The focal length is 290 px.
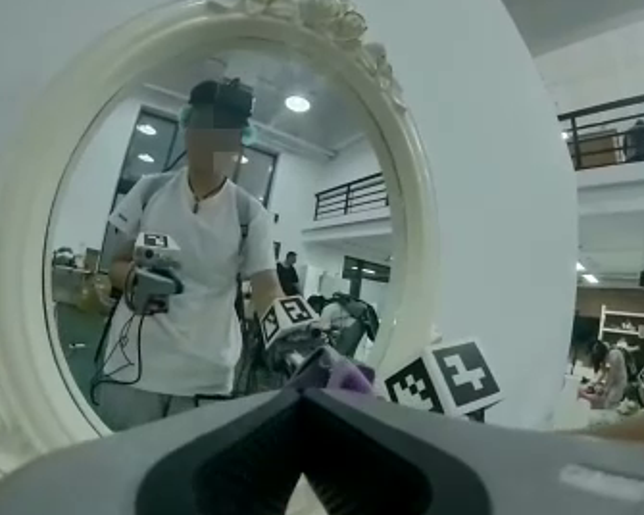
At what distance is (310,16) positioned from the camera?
306 mm

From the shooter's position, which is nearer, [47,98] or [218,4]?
[47,98]

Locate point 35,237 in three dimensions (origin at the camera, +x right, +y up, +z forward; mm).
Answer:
(-247, 17, 184)

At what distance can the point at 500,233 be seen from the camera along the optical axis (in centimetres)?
61.0

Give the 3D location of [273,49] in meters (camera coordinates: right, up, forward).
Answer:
(-0.058, 0.273, 0.326)

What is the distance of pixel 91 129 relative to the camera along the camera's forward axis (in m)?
0.219

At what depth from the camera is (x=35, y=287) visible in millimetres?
185

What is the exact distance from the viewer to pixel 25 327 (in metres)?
0.169

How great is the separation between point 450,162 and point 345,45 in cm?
27.1

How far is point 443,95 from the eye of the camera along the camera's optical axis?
0.488m

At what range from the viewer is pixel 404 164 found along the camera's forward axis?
16.74 inches

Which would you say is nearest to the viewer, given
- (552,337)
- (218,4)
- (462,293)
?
(218,4)

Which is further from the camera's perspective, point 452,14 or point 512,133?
point 512,133

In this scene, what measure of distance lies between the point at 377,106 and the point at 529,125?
0.772m

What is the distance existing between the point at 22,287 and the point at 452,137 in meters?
0.640

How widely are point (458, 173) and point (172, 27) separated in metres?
0.493

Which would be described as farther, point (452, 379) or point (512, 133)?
point (512, 133)

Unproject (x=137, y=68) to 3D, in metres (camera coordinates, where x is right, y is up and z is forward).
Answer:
(-0.181, 0.191, 0.224)

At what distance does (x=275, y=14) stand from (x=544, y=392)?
1.402m

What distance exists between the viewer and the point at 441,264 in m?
0.463

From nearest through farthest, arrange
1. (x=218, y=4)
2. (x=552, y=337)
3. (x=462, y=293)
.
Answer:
(x=218, y=4)
(x=462, y=293)
(x=552, y=337)

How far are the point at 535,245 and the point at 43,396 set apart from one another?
107.1 centimetres

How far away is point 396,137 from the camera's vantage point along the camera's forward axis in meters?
0.414
